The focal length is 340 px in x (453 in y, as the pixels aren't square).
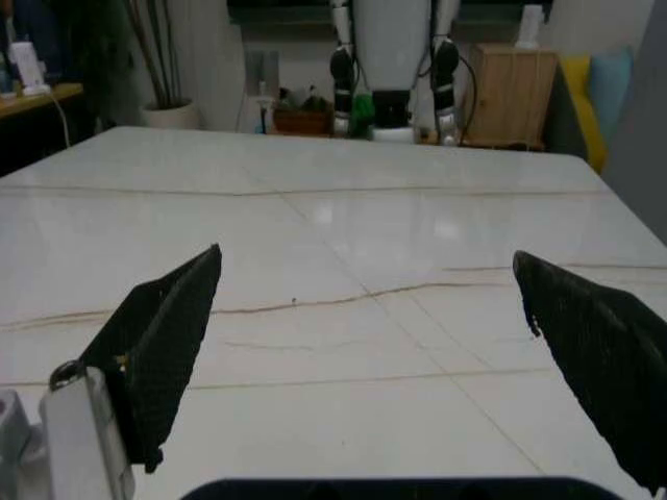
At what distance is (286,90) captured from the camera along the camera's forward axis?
2.31 m

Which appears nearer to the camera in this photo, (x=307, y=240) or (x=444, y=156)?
(x=307, y=240)

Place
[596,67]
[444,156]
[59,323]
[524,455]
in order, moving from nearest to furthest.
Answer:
[524,455]
[59,323]
[444,156]
[596,67]

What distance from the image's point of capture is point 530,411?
0.32 meters

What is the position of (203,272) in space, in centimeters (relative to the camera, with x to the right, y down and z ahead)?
(-4.0, 0.5, 10.5)

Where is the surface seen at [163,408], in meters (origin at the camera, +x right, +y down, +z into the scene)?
(-0.042, 0.029, 0.082)

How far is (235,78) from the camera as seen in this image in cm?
257.9

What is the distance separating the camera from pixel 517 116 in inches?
79.76

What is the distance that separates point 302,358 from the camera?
0.38 metres

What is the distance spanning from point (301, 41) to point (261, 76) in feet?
1.83

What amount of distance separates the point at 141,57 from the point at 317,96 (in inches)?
59.24

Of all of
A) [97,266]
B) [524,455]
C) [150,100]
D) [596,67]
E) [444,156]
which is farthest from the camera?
[150,100]

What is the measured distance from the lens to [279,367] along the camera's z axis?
1.211 ft

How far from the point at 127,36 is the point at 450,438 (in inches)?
125.82

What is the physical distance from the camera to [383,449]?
0.30 metres

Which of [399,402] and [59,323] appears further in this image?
[59,323]

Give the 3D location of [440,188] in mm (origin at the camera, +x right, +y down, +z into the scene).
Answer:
(220, -96, 687)

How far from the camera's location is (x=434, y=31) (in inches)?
34.89

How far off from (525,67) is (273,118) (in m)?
1.55

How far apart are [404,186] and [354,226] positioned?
0.17m

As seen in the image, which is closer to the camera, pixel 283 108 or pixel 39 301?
pixel 39 301

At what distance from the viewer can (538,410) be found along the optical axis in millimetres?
325

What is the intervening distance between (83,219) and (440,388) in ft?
2.15
